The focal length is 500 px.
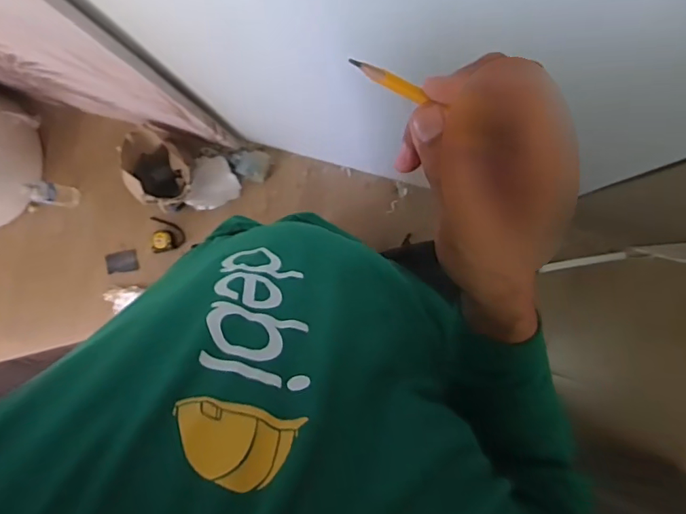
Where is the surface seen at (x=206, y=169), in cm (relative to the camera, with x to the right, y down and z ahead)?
(-41.4, -26.4, 151.1)

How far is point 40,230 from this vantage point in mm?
1549

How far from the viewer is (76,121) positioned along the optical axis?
1580mm

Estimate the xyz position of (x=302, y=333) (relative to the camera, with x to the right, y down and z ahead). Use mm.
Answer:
(-26, 50, 321)

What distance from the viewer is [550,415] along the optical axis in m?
0.41

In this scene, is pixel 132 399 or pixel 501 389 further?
pixel 501 389

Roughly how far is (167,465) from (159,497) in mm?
13

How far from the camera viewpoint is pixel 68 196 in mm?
1521

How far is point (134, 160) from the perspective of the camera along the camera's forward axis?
57.40 inches

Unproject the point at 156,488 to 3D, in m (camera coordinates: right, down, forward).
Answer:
(-0.068, 0.084, 0.181)

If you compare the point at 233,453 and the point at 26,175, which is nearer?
the point at 233,453

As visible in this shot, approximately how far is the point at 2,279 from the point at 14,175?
345 mm

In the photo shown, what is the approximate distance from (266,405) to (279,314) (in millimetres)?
92

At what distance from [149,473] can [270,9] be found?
870 millimetres

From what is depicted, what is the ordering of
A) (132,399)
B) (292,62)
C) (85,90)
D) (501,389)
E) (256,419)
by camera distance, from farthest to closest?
1. (85,90)
2. (292,62)
3. (501,389)
4. (256,419)
5. (132,399)

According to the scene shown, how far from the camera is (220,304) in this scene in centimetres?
31.0

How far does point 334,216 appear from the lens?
4.969ft

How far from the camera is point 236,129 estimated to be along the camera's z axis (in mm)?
1270

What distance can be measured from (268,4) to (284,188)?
67.8 cm

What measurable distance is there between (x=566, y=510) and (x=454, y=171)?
0.28 metres

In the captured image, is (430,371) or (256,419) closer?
(256,419)

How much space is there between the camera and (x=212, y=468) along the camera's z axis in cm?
20.0

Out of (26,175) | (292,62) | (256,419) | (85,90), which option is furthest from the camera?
(26,175)
